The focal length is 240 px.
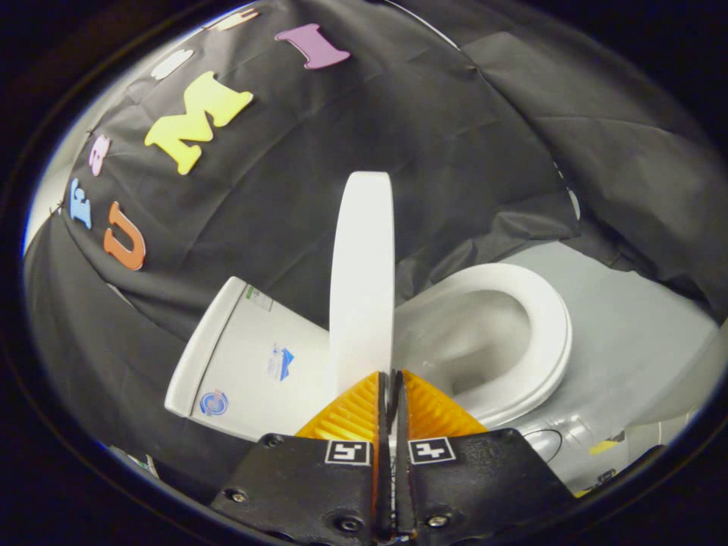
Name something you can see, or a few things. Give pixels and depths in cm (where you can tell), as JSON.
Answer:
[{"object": "black cloth wall", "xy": [352, 114], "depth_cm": 67.3}, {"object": "open bowl", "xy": [473, 341], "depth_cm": 52.4}, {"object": "tank", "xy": [253, 356], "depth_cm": 38.8}, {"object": "seat ring", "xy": [549, 318]}, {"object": "white toilet lid", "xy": [361, 280], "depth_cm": 14.1}]

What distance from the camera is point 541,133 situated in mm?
505

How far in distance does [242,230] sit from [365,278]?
0.893 metres

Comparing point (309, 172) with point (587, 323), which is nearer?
point (587, 323)

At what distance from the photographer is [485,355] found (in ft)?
1.641

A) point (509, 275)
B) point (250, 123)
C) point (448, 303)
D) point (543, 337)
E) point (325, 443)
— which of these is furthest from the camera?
point (250, 123)

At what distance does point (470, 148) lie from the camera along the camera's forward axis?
777 mm

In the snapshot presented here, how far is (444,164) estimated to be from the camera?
858 millimetres

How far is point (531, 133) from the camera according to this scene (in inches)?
21.79

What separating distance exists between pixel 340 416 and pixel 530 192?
1107 mm

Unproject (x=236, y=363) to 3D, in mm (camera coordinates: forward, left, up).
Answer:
(350, 222, -174)

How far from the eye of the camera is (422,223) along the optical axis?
102.3cm

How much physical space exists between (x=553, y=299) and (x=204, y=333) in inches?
22.93

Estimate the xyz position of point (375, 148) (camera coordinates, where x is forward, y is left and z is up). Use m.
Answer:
(0.781, -0.031, 0.521)

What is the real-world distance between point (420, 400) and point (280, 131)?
0.894 meters

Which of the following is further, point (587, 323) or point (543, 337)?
point (587, 323)

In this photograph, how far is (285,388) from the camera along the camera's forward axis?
0.385m

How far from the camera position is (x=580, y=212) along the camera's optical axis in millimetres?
761
